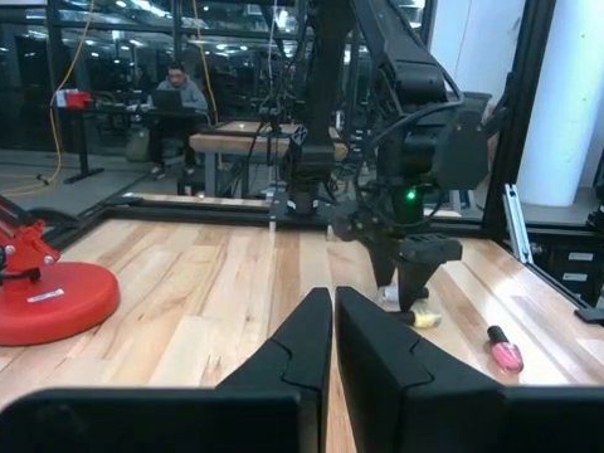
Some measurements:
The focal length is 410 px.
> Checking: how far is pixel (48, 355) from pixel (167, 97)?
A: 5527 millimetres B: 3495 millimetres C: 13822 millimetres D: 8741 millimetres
B
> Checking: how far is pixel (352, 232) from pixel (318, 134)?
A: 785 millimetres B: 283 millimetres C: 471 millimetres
B
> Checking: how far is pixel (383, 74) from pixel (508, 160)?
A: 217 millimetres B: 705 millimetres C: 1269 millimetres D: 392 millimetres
D
